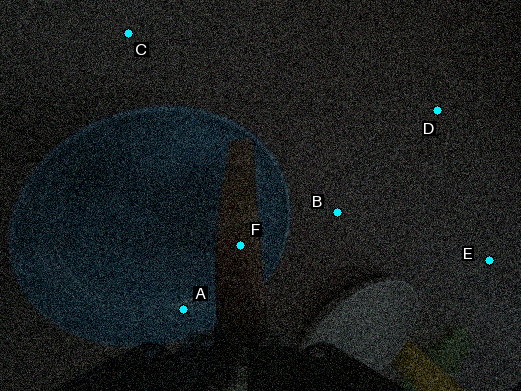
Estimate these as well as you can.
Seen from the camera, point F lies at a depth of 115 millimetres.
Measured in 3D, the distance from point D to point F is 329 millimetres.
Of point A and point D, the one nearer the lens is point A.
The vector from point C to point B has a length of 249 millimetres.
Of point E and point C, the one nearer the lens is point C.
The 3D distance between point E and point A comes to 546 millimetres.
